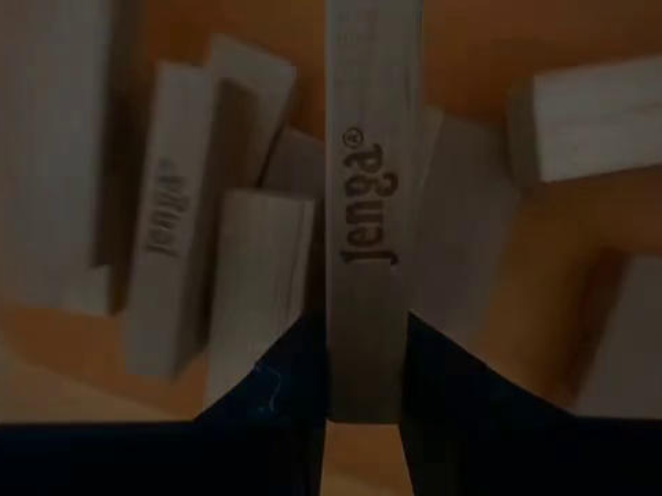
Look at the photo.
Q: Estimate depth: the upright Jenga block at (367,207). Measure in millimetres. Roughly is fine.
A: 74mm.
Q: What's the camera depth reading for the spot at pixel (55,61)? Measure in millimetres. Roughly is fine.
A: 96mm.
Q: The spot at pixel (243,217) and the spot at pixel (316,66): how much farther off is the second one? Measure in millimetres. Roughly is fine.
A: 25mm.
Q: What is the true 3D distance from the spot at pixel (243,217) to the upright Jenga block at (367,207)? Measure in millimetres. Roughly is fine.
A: 38mm.
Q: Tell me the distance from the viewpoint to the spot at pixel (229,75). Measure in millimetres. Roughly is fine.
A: 108mm.
